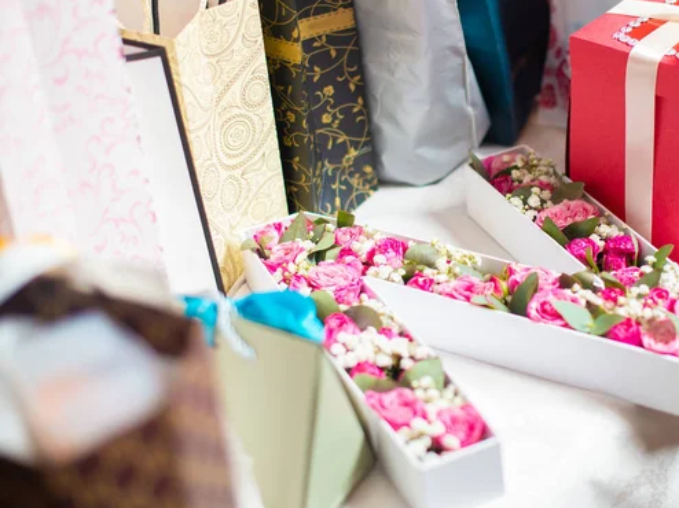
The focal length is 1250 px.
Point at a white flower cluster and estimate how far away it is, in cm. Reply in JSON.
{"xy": [377, 350], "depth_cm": 98.2}
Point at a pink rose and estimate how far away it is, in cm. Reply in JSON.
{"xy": [469, 289], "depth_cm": 104.8}
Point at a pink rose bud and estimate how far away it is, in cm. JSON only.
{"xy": [396, 407], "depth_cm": 92.5}
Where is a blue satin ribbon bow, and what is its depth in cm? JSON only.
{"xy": [257, 312], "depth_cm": 87.6}
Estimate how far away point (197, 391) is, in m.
0.69
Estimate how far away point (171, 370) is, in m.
0.68
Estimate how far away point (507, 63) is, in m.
1.33
